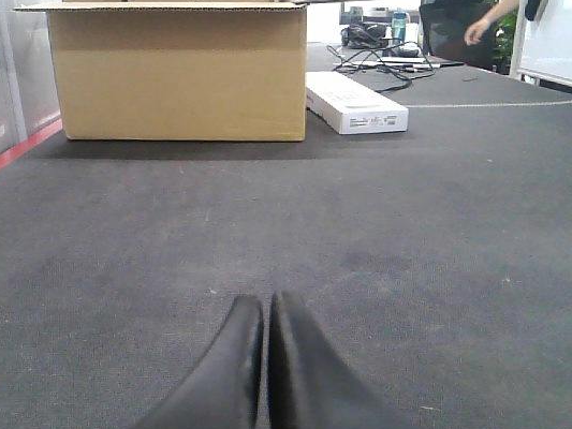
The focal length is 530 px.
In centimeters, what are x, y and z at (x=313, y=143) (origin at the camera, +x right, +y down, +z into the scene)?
(5.2, -13.4, 99.0)

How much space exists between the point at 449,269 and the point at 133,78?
2.169ft

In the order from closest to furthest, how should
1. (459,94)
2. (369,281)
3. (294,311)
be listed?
(294,311) → (369,281) → (459,94)

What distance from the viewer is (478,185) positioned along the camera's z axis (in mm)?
767

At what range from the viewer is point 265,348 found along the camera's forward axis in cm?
29.5

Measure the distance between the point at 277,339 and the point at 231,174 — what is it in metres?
0.72

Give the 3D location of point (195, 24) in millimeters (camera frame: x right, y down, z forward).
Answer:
(-153, -324, 888)

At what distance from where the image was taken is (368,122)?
1.05 metres

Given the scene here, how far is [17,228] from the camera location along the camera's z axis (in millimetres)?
614

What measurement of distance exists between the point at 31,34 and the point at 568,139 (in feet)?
3.58

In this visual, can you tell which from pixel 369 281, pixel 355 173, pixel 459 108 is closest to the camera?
pixel 369 281

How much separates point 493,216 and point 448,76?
1250 mm

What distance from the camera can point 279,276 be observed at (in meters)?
0.52

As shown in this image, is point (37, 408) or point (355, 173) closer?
point (37, 408)

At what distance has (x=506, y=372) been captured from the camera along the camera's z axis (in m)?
0.39

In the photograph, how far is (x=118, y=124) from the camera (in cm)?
97.3

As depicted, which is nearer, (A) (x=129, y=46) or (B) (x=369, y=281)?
(B) (x=369, y=281)

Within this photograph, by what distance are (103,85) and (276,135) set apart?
1.066 feet

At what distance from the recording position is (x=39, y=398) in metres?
0.36

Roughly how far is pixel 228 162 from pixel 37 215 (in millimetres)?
314

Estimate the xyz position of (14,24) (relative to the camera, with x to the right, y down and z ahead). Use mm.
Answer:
(-533, -374, 1018)

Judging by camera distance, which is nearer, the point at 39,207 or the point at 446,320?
the point at 446,320

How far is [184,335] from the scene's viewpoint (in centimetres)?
42.6
